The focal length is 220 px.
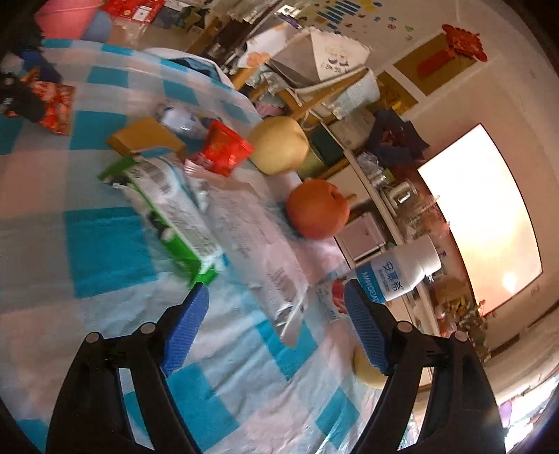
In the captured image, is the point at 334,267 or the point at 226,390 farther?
the point at 334,267

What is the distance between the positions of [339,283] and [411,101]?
166.2 cm

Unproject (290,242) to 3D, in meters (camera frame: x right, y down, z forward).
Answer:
(0.016, 0.017, 0.242)

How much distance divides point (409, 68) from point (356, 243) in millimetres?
1486

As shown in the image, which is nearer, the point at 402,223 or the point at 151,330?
the point at 151,330

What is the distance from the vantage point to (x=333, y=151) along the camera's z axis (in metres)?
1.35

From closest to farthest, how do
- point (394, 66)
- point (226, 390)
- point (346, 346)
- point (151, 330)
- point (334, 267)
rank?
point (151, 330) → point (226, 390) → point (346, 346) → point (334, 267) → point (394, 66)

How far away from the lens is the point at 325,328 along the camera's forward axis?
20.6cm

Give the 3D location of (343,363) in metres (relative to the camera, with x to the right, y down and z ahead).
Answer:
(0.074, 0.151, 0.195)

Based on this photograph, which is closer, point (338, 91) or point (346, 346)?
point (346, 346)

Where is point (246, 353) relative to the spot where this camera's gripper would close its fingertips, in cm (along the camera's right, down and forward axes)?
(-2.2, 5.2, 0.3)

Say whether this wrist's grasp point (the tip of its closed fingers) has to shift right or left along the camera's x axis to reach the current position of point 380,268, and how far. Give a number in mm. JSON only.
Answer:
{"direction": "right", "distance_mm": 100}

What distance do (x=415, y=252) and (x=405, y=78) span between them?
175.7 cm

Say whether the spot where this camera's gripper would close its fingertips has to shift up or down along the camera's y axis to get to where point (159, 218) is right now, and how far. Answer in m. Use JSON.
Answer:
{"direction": "up", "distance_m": 0.042}

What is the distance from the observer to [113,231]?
0.350 ft

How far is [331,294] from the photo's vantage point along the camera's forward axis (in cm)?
21.7

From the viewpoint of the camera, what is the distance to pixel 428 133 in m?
1.12

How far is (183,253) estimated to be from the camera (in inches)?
4.65

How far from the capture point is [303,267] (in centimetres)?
23.5

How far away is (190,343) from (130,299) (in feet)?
0.15

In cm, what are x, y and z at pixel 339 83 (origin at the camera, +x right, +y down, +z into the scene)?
(36.8, -83.9, 100.6)

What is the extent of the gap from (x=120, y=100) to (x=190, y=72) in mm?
193

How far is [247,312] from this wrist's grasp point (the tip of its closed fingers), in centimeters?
4.3

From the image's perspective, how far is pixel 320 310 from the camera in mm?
216

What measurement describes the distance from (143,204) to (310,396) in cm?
19.6

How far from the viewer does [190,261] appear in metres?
0.12

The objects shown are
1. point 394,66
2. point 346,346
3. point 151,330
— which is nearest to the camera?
point 151,330
